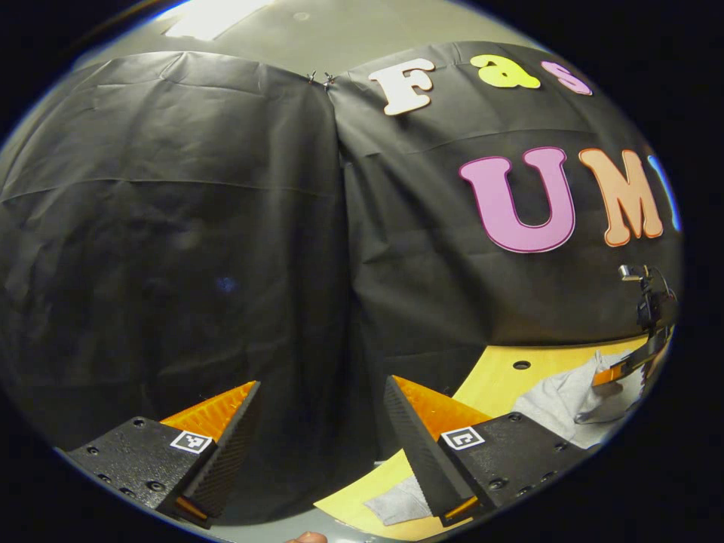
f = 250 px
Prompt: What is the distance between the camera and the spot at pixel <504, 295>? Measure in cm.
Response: 62.2 centimetres

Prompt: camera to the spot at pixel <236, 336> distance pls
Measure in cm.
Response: 37.2 centimetres

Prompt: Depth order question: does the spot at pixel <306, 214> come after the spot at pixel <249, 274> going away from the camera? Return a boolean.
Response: true

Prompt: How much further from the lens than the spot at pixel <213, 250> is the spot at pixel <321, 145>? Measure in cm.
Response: 29.0 centimetres

